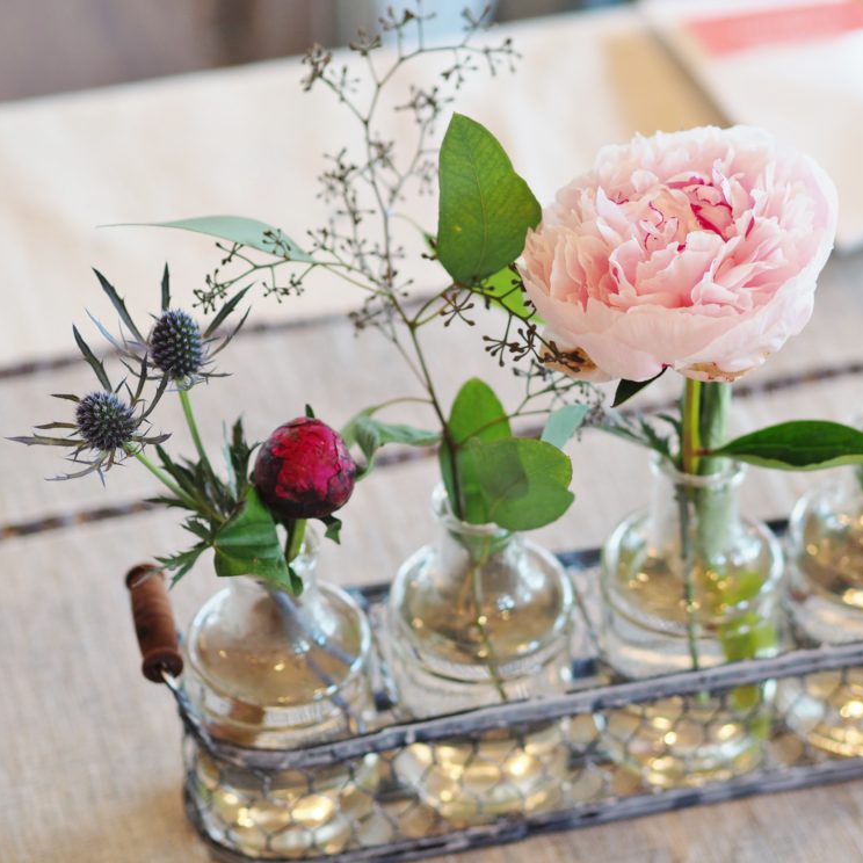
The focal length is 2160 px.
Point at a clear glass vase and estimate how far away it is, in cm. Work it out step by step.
Pixel: (689, 625)
Opposite edges: (682, 784), (694, 476)
Span in the image = √((694 − 682)² + (784 − 476)²) = 308 px
Physical span ≈ 11.4 cm
Depth = focal length × physical span ÷ span in the image = 2160 × 11.4 ÷ 308 = 79.9 cm
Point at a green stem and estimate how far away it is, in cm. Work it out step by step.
Pixel: (688, 508)
Opposite edges: (688, 378), (695, 671)
Span in the image = √((695 − 688)² + (671 − 378)²) = 293 px
Physical span ≈ 10.2 cm
Depth = focal length × physical span ÷ span in the image = 2160 × 10.2 ÷ 293 = 75.2 cm
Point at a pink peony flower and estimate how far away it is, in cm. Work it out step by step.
Pixel: (683, 253)
Opposite edges: (536, 307), (835, 198)
Span in the image = √((835 − 536)² + (307 − 198)²) = 318 px
Physical span ≈ 9.5 cm
Depth = focal length × physical span ÷ span in the image = 2160 × 9.5 ÷ 318 = 64.5 cm
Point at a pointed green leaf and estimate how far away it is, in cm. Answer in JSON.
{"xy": [810, 447], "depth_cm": 72.0}
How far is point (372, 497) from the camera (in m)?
0.938
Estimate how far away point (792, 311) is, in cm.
64.2
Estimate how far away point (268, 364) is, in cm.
98.9
